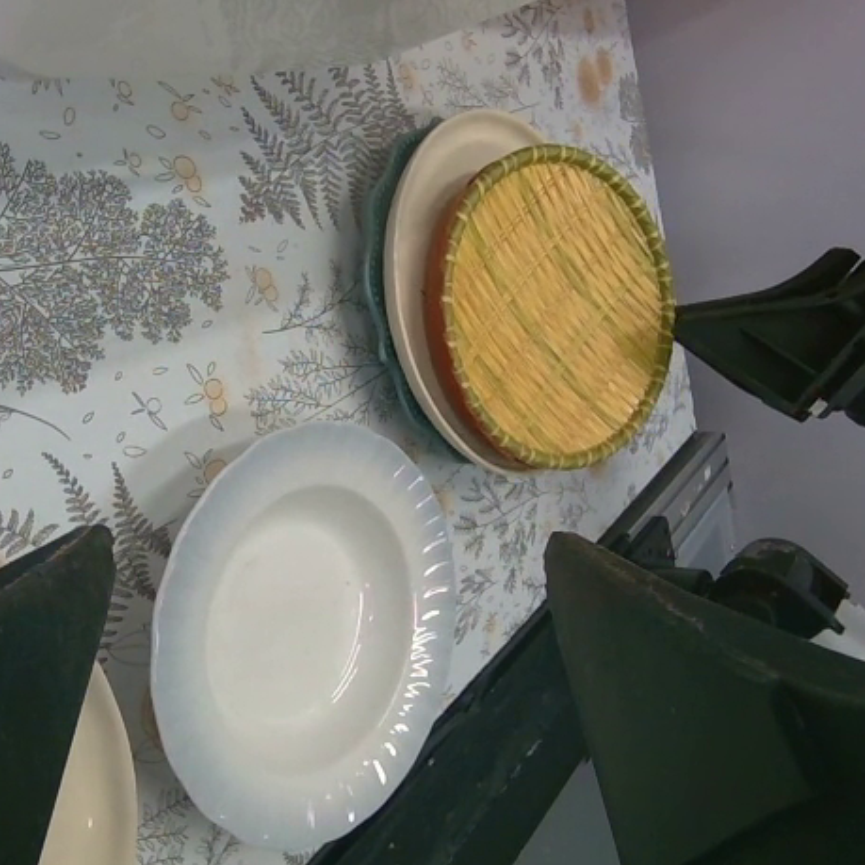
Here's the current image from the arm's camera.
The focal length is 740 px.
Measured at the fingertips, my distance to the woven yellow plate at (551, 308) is 33 cm.
